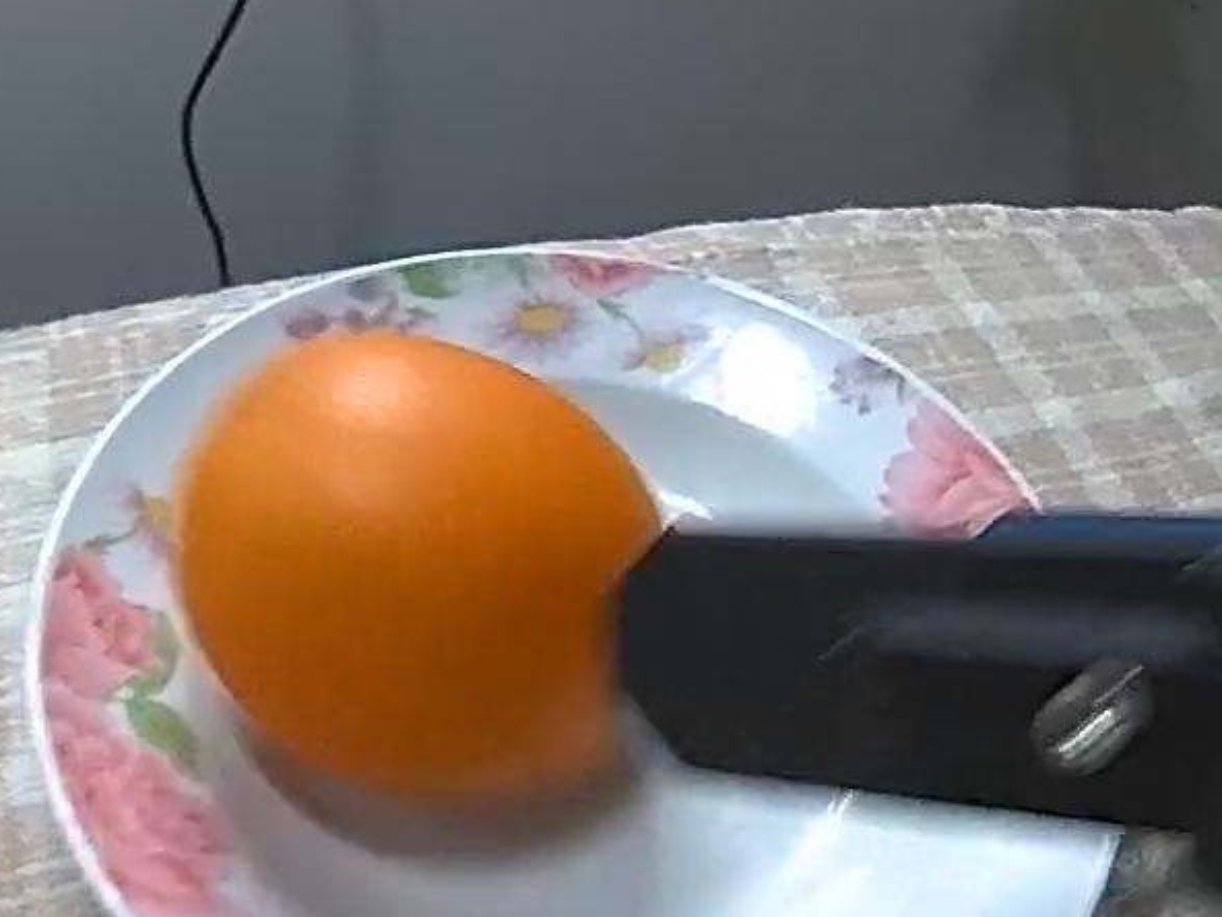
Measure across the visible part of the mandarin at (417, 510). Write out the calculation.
Actual size ≈ 5.8 cm
Edge pixels: (366, 784), (449, 346)
Size in the image = sqrt((449 - 366)^2 + (784 - 346)^2) = 446 px
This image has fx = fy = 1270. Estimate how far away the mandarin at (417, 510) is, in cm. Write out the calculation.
Distance from the camera = focal length * actual size / size in the image = 1270 * 5.8 / 446 = 16.5 cm
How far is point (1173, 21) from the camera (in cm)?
53.0
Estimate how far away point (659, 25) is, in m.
0.46
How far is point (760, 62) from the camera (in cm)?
49.1
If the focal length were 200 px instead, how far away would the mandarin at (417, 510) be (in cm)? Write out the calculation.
Distance from the camera = focal length * actual size / size in the image = 200 * 5.8 / 446 = 2.6 cm
